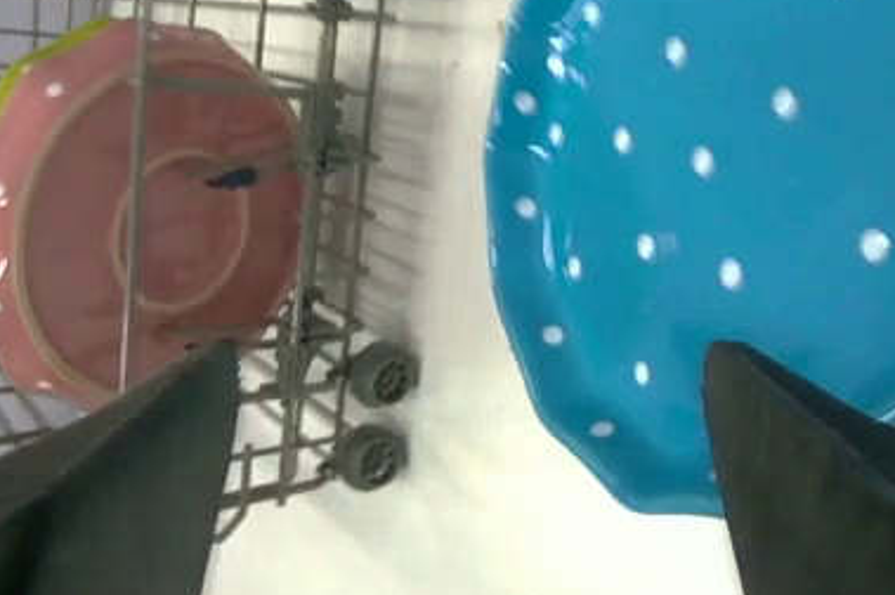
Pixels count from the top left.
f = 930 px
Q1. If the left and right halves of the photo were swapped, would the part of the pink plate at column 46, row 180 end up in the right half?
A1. Yes

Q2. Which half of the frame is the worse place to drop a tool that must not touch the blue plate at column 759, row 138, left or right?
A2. Right

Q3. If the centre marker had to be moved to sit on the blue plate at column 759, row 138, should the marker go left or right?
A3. Right

